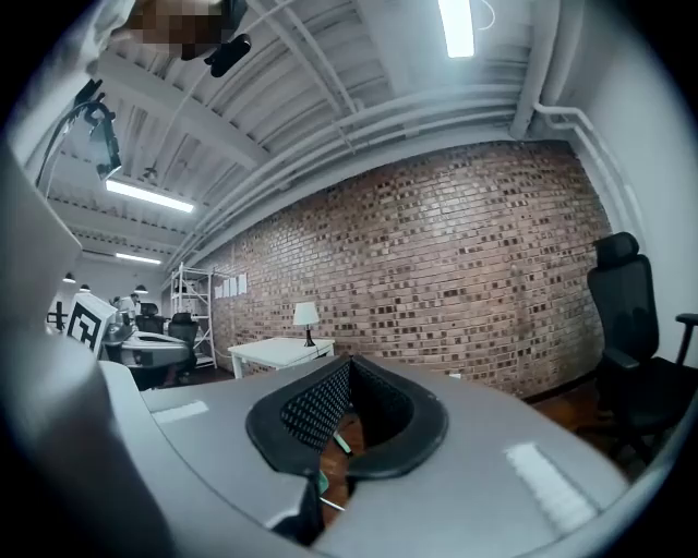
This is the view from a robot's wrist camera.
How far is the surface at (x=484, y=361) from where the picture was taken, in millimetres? 952
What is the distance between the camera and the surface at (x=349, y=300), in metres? 1.465
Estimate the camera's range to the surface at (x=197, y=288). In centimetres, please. 299.0
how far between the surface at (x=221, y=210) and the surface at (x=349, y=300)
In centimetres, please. 273.2
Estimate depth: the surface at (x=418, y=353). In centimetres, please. 117.1
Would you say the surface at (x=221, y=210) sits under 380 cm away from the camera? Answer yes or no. yes
